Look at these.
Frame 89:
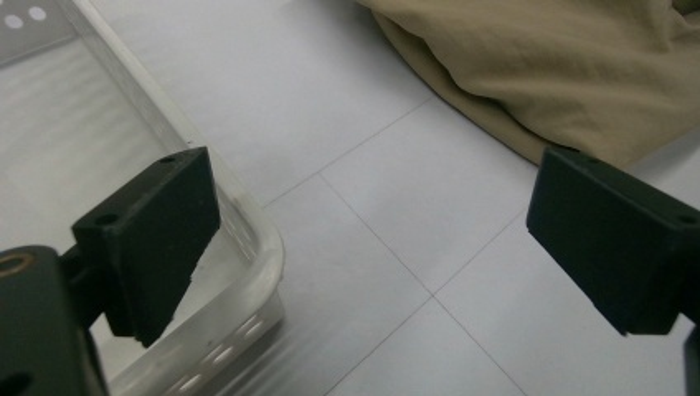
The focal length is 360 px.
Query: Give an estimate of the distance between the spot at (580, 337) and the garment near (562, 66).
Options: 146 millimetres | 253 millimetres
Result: 146 millimetres
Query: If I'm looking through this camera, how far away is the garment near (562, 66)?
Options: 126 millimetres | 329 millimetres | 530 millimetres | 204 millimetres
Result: 204 millimetres
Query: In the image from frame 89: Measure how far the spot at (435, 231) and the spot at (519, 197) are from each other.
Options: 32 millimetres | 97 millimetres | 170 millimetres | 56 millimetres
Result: 56 millimetres
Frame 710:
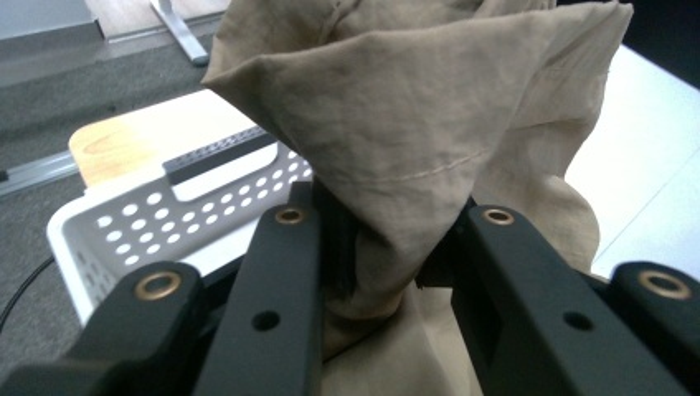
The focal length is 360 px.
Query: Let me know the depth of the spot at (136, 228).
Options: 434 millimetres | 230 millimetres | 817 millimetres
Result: 230 millimetres
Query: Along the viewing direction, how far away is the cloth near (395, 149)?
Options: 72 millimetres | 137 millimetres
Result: 72 millimetres
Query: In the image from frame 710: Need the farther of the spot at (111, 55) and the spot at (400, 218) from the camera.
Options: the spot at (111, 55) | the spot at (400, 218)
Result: the spot at (111, 55)
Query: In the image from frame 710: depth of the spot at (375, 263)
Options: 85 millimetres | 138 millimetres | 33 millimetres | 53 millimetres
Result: 85 millimetres
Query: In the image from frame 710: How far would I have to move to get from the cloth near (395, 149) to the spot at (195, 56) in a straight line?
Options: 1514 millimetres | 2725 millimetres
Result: 1514 millimetres
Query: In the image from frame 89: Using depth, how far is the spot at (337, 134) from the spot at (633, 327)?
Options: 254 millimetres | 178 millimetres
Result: 178 millimetres
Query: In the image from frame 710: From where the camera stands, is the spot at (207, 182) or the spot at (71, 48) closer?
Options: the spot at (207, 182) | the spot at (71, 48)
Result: the spot at (207, 182)
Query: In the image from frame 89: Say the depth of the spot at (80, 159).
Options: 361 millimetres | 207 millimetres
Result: 207 millimetres
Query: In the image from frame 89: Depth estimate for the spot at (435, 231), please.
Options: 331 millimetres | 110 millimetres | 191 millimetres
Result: 191 millimetres
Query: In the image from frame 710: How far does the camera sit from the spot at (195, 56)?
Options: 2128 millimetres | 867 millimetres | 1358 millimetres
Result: 1358 millimetres
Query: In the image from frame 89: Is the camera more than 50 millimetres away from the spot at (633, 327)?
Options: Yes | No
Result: Yes
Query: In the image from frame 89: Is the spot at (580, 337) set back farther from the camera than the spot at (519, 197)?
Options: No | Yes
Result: No
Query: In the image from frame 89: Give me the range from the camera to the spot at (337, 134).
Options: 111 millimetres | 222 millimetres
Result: 222 millimetres
